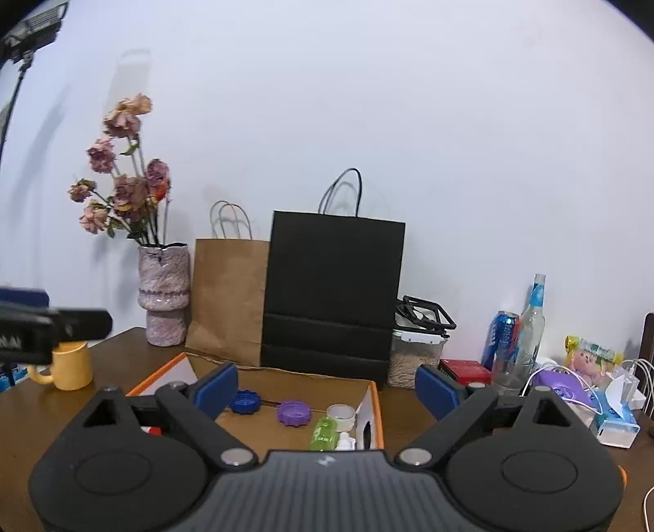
The depth of the spot at x=475, y=71 is 0.52 m.
Seen from the camera, the blue cap at pixel x=244, y=401 lies at a depth of 0.45 m.
Along the camera's viewing axis, the spot at x=402, y=73 is 0.55 m out.
Judging by eye, the open cardboard box at pixel x=372, y=398 is 0.42 m from the camera.
Between the red box at pixel x=466, y=370 and the green bottle at pixel x=322, y=434, the lens is nearest to the green bottle.
In terms of distance to the camera, between the purple cap at pixel x=294, y=413 and the blue can at pixel x=505, y=340 the larger belongs to the blue can.
The brown paper bag at pixel x=231, y=294 lies at roughly 0.64 m from the camera.
The estimated depth of the spot at x=294, y=409 from the camera is 0.45 m.
